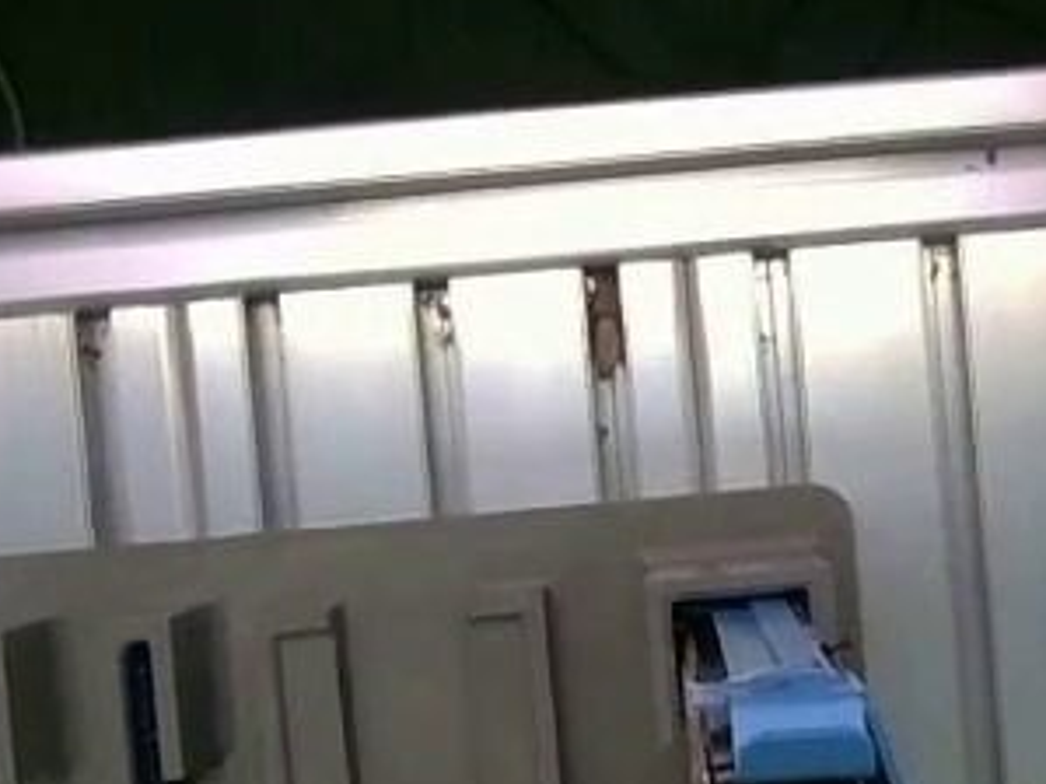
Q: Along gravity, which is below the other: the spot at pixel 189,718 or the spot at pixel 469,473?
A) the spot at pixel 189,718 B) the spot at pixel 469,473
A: B) the spot at pixel 469,473
